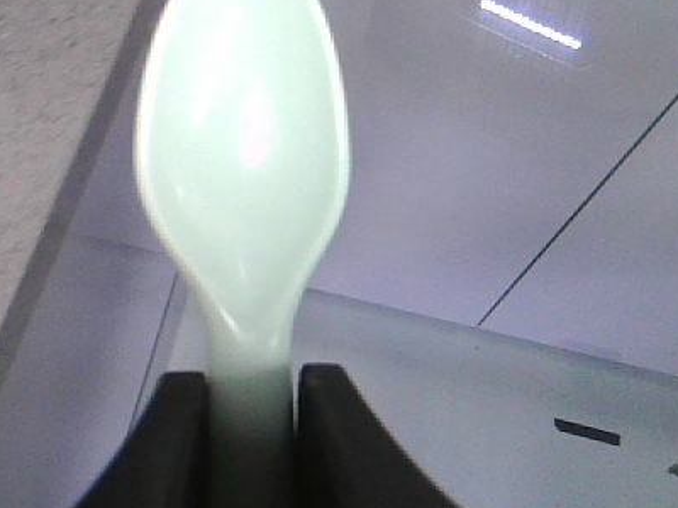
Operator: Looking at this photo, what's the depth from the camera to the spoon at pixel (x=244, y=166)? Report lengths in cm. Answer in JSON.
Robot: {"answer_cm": 13.6}
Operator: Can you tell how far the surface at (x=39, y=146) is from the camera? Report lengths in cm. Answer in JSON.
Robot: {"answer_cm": 40.7}
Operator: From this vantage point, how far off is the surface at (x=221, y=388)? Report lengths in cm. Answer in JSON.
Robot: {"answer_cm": 11.7}
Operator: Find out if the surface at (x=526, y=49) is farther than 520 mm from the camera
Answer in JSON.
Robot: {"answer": true}
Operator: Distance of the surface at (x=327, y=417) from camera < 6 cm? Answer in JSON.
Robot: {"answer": false}
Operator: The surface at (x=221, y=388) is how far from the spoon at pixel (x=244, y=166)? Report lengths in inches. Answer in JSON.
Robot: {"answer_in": 1.5}
